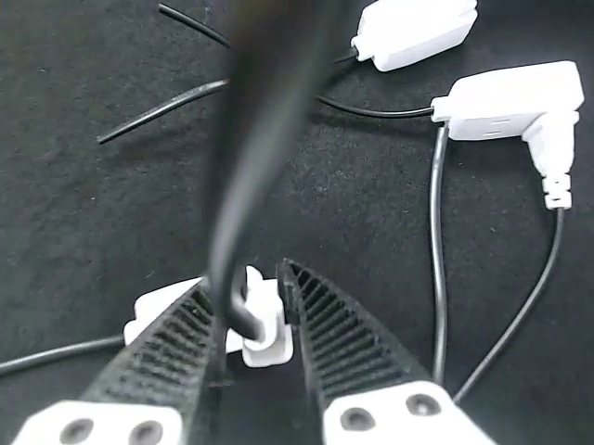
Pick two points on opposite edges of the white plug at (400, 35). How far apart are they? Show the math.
True size ≈ 5.2 cm
Opposite edges: (356, 35), (466, 35)
Apparent size = 466 - 356 = 110 px
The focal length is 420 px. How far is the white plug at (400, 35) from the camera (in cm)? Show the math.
Distance from the camera = focal length * true size / apparent size = 420 * 5.2 / 110 = 19.9 cm
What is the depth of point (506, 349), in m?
0.172
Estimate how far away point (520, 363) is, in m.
0.171
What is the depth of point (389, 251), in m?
0.184
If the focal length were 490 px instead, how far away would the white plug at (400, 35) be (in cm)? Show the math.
Distance from the camera = focal length * true size / apparent size = 490 * 5.2 / 110 = 23.2 cm
